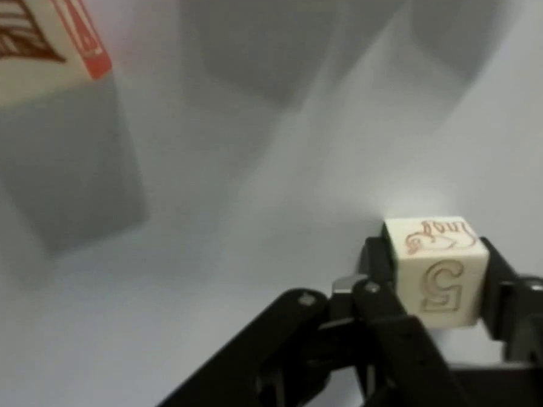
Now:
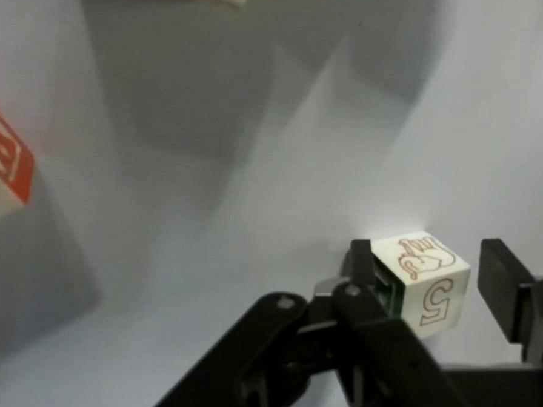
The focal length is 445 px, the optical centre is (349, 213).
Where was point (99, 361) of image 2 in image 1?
[134, 281]
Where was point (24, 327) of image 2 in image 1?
[75, 230]
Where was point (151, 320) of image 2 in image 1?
[187, 252]
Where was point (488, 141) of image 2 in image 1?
out of view
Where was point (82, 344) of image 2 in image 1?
[122, 260]
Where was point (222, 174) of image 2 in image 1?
[274, 117]
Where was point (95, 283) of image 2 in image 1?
[143, 201]
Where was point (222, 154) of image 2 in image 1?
[276, 97]
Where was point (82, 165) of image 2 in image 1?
[151, 83]
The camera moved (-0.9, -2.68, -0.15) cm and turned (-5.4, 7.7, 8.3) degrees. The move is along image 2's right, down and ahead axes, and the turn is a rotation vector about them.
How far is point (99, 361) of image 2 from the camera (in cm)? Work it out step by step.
Same point in image 1: (134, 281)
Lens distortion: small
Corrected for the turn = (134, 281) rotated by (5.4, -7.7, -8.3) degrees = (69, 279)
Disparity in y = 279 - 361 = -82 px
Pixels from centre = 279 - 213 = 66 px
Depth = (focal length · move down - pixels from centre · move ahead) / disparity = (445 · (-2.68) - 66 · (-0.15)) / (-82) = (-1192.6 - (-9.9)) / (-82) = -1182.7 / (-82) = 14.4 cm
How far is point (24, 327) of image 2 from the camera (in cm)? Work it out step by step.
Same point in image 1: (75, 230)
Lens distortion: small
Corrected for the turn = (75, 230) rotated by (5.4, -7.7, -8.3) degrees = (-11, 236)
Disparity in y = 236 - 327 = -91 px
Pixels from centre = 236 - 213 = 23 px
Depth = (focal length · move down - pixels from centre · move ahead) / disparity = (445 · (-2.68) - 23 · (-0.15)) / (-91) = (-1192.6 - (-3.45)) / (-91) = -1189.15 / (-91) = 13.1 cm
